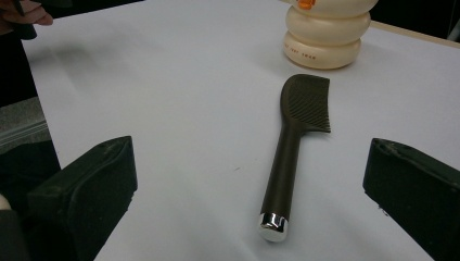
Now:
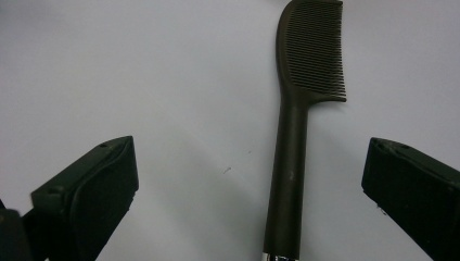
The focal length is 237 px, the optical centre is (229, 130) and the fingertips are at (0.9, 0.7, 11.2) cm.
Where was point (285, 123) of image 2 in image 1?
[283, 138]
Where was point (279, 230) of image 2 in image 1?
[275, 196]
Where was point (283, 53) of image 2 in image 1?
[286, 100]
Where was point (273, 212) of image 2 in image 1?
[271, 187]
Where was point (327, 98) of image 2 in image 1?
[316, 129]
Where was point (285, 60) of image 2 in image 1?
[287, 104]
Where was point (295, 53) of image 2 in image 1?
[294, 101]
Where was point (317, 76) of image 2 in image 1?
[309, 116]
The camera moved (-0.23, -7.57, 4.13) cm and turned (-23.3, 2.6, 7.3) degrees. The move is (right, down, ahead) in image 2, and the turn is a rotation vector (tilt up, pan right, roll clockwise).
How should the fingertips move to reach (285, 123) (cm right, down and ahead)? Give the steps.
In image 1: (283, 138)
Lens distortion: small
Corrected for the turn = (283, 138) rotated by (23.3, -2.6, -7.3) degrees = (270, 31)
Disparity in y = 31 - 123 = -92 px
Pixels from centre = 31 - 130 = -99 px
Depth = (focal length * move down - pixels from centre * move ahead) / disparity = (237 * (-7.57) - (-99) * 4.13) / (-92) = (-1794.09 - (-408.87)) / (-92) = -1385.22 / (-92) = 15.1 cm
Right of the camera = (x - centre x) * depth / focal length = (285 - 229) * 15.1 / 237 = 3.6 cm
Down from the camera = (y - centre y) * depth / focal length = (123 - 130) * 15.1 / 237 = -0.4 cm
Offset = (right, down, depth) - fingertips = (3.6, -0.4, 15.1) - (0.9, 0.7, 11.2) = (2.7, -1.1, 3.9) cm
If I closed now, would that point be between the fingertips? no
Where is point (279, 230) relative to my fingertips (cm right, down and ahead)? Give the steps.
In image 1: (275, 196)
Lens distortion: small
Corrected for the turn = (275, 196) rotated by (23.3, -2.6, -7.3) degrees = (265, 92)
Disparity in y = 92 - 230 = -138 px
Pixels from centre = 92 - 130 = -38 px
Depth = (focal length * move down - pixels from centre * move ahead) / disparity = (237 * (-7.57) - (-38) * 4.13) / (-138) = (-1794.09 - (-156.94)) / (-138) = -1637.15 / (-138) = 11.9 cm
Right of the camera = (x - centre x) * depth / focal length = (279 - 229) * 11.9 / 237 = 2.5 cm
Down from the camera = (y - centre y) * depth / focal length = (230 - 130) * 11.9 / 237 = 5.0 cm
Offset = (right, down, depth) - fingertips = (2.5, 5.0, 11.9) - (0.9, 0.7, 11.2) = (1.6, 4.3, 0.7) cm
If I closed now, would that point be between the fingertips? no
